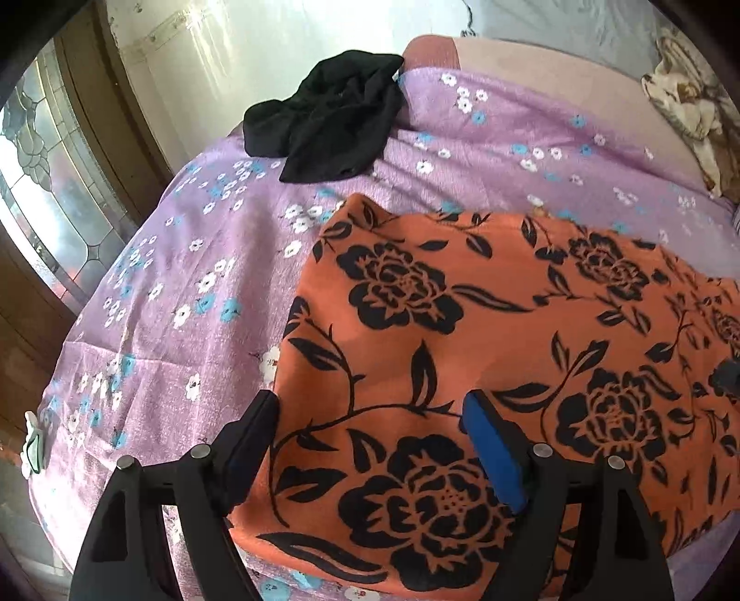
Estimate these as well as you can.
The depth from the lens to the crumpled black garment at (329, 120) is 0.326 m.
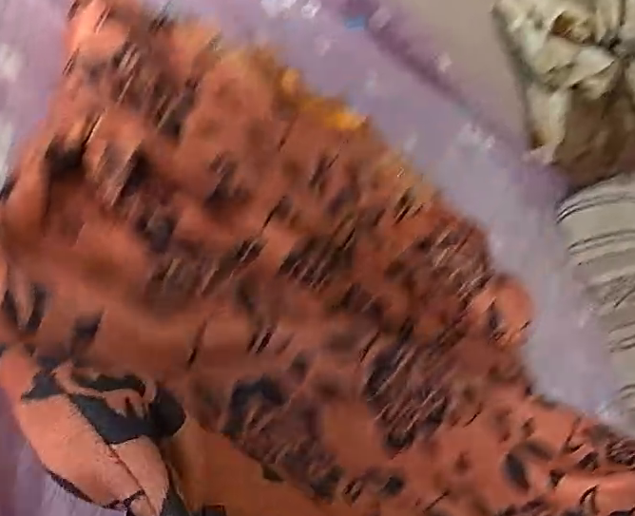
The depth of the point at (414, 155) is 0.626 m.
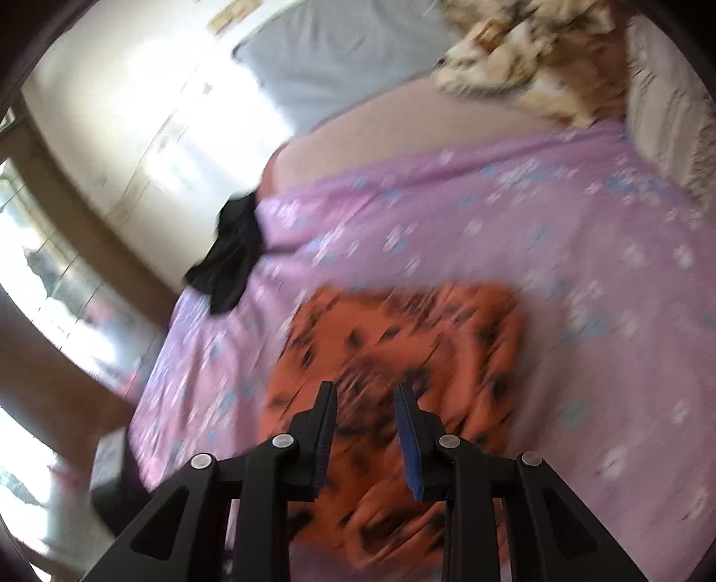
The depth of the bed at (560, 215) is 0.262 m.
